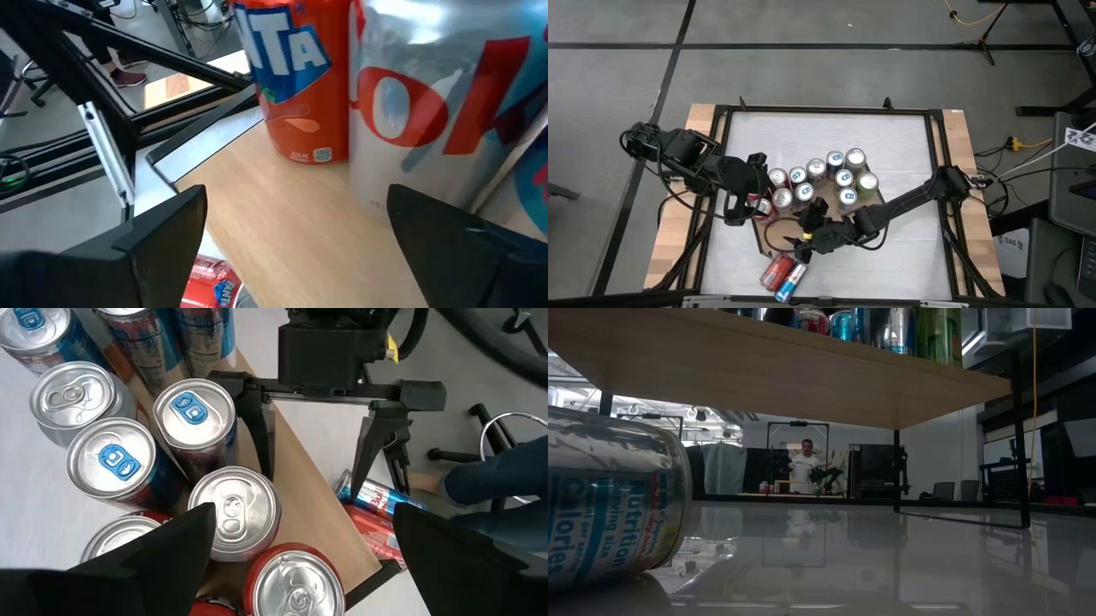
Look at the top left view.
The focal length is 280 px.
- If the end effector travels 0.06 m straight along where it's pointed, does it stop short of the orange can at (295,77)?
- No
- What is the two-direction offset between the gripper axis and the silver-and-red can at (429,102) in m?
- Right: 0.037 m, up: 0.041 m
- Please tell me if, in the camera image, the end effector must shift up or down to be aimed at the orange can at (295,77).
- Up
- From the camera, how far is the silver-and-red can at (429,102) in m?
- 0.083 m
